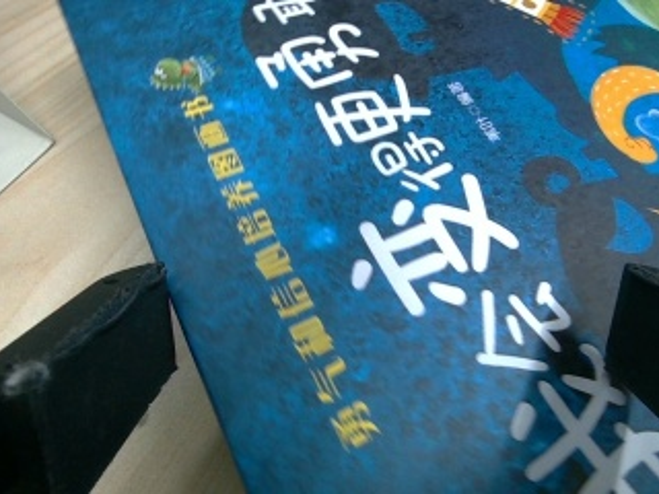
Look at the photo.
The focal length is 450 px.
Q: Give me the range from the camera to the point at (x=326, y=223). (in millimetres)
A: 98mm.
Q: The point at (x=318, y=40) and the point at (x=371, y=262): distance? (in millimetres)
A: 77mm.
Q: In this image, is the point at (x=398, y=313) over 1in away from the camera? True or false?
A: True.
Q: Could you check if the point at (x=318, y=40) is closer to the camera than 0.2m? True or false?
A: True.
